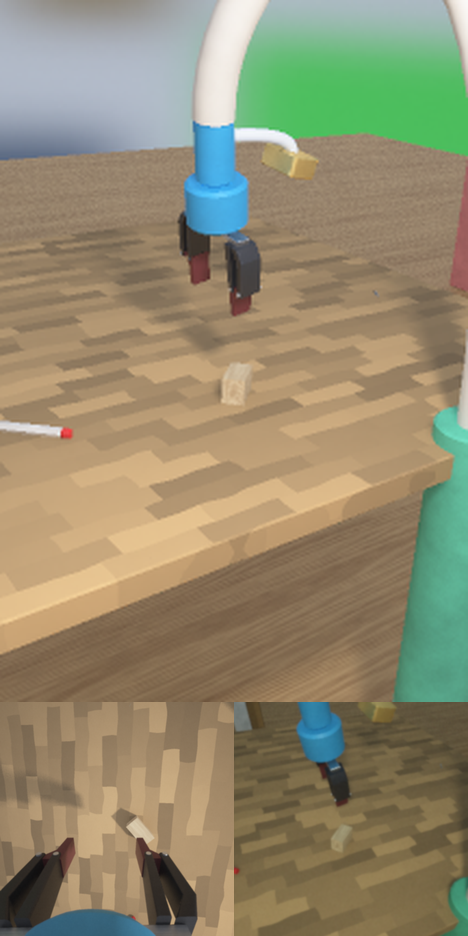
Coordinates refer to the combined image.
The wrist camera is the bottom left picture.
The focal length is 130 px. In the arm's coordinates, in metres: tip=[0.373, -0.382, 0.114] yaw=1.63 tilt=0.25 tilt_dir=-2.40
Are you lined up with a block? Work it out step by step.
Block: pixel (139, 829)
Spot straight below the gripper: (117, 825)
Offset right in the picture ≈ 0.044 m
Offset up in the picture ≈ 0.002 m
Picture right, in the arm's axes = (cos(yaw), sin(yaw)) = (cos(1.63), sin(1.63)) = (-0.059, 0.998)
Picture up, in the arm's axes = (-sin(yaw), cos(yaw)) = (-0.998, -0.059)
Move = offset right · picture right + offset up · picture up = 0.044 · (-0.059, 0.998) + 0.002 · (-0.998, -0.059) = (-0.005, 0.044) m
New position = tip + move = (0.373, -0.382) + (-0.005, 0.044) = (0.368, -0.338) m
Distance to move = √((-0.005)² + 0.044²) = 0.044 m
Lined up (within 0.02 m)? 0.044 ≥ 0.02, so no
